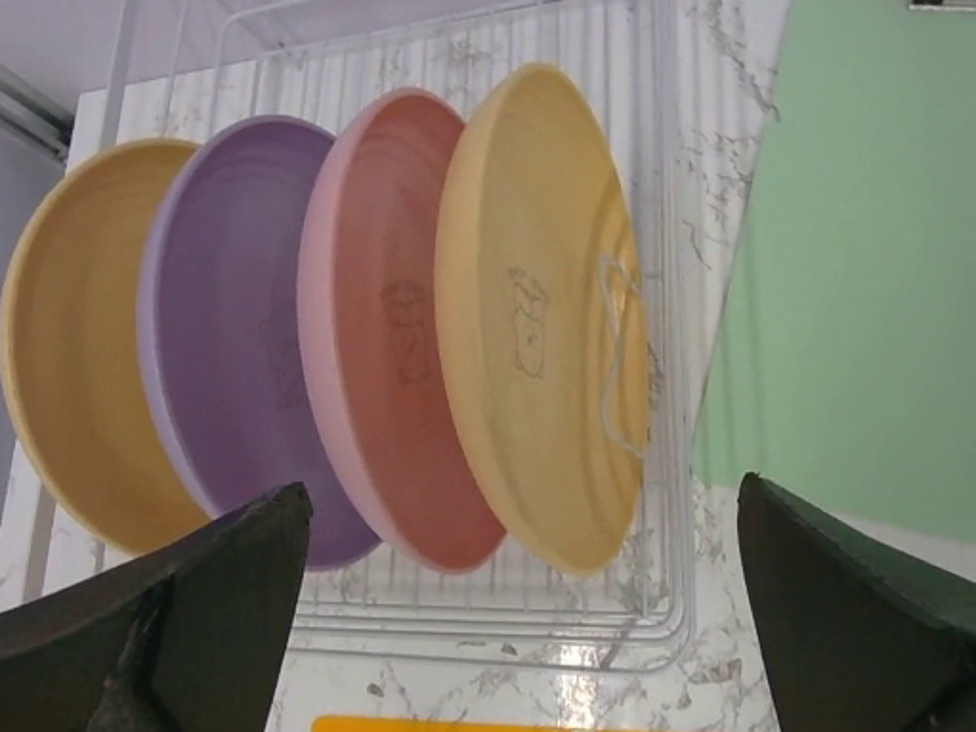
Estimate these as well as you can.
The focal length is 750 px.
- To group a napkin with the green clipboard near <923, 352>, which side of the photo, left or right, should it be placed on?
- Right.
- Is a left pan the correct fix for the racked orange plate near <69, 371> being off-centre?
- Yes.
